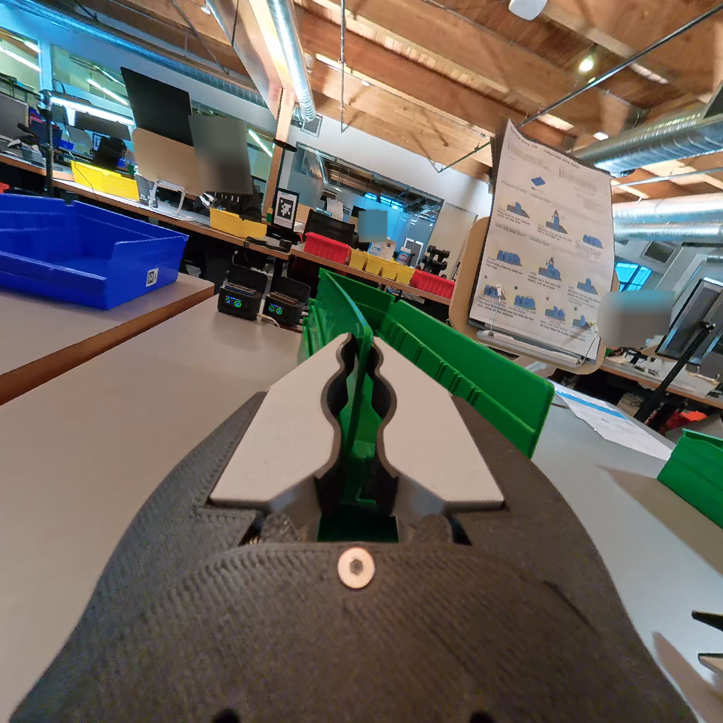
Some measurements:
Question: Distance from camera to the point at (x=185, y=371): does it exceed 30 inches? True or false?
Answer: false

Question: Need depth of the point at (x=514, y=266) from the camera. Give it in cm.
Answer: 56.7 centimetres

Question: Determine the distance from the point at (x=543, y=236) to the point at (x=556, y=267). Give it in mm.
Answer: 65 millimetres

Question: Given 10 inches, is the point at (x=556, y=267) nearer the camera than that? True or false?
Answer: false

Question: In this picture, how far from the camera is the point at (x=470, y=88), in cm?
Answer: 462.1 centimetres

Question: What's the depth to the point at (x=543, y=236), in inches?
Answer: 23.2 inches

